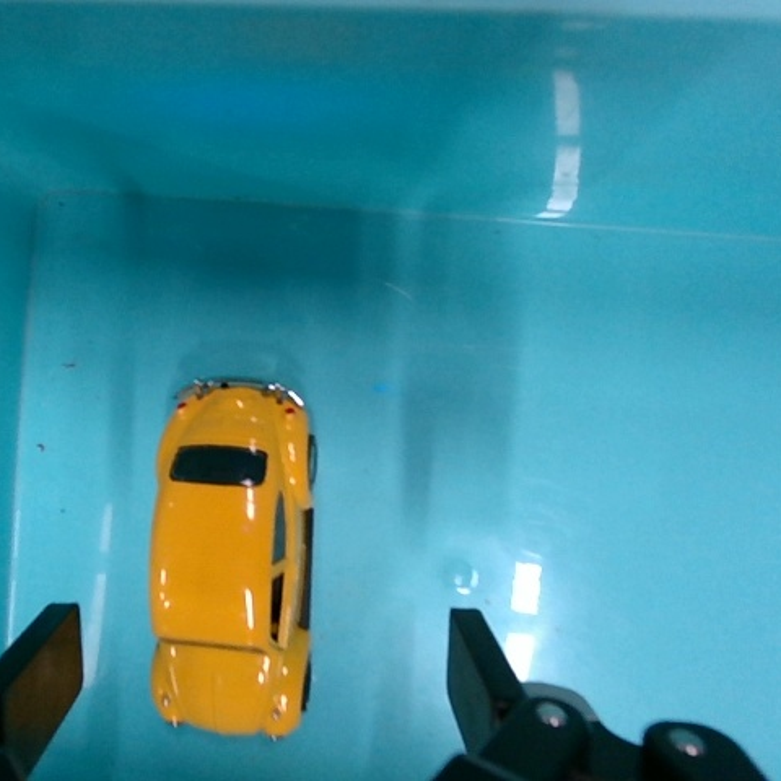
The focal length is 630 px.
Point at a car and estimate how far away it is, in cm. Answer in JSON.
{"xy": [233, 562], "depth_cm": 16.2}
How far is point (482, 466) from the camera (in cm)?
19.3
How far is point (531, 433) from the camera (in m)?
0.19
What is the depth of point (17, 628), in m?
0.22
